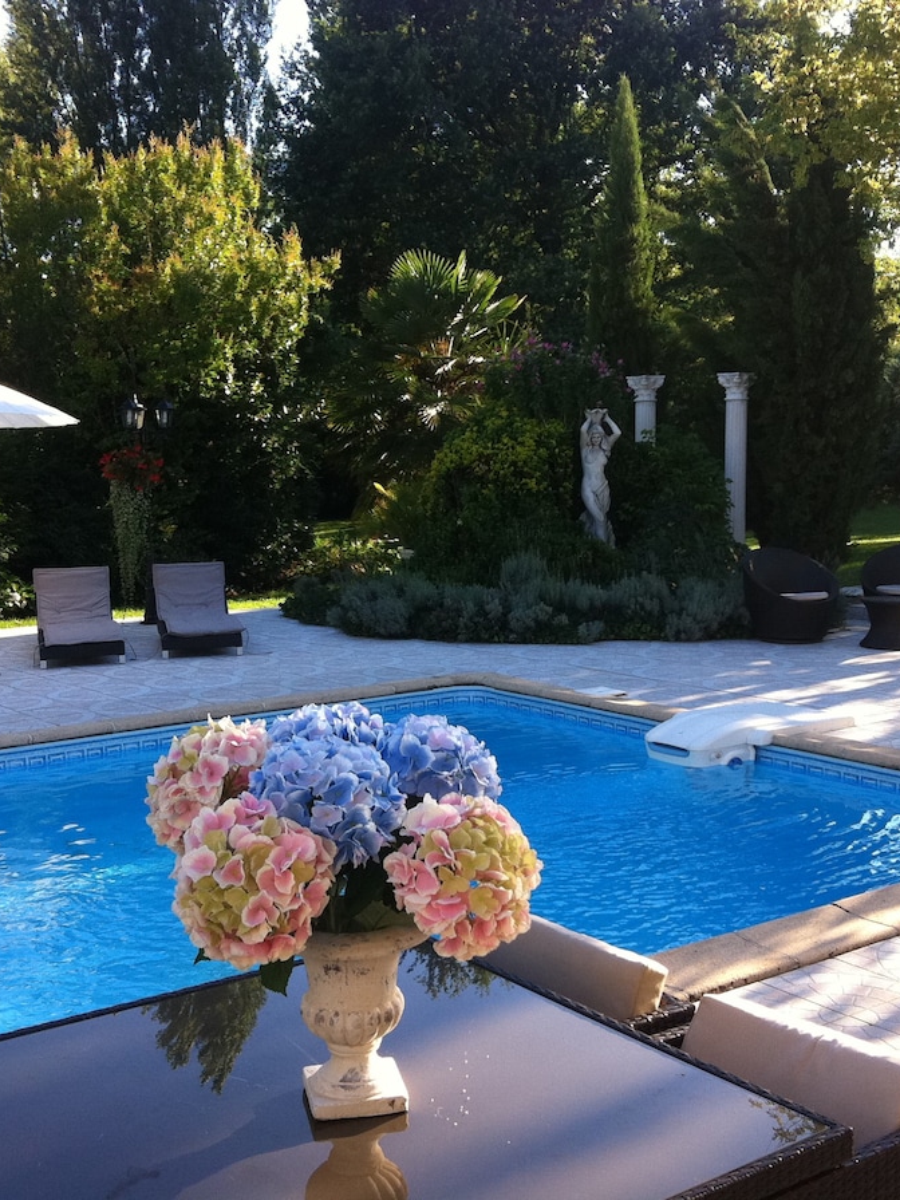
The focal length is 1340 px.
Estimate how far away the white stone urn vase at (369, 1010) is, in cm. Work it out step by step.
Edges: (364, 932), (359, 1118)
Physical size ≈ 31.6 cm
Apparent size = √((364 - 359)² + (1118 - 932)²) = 186 px
Distance from the camera = focal length × physical size / apparent size = 1340 × 31.6 / 186 = 227.7 cm
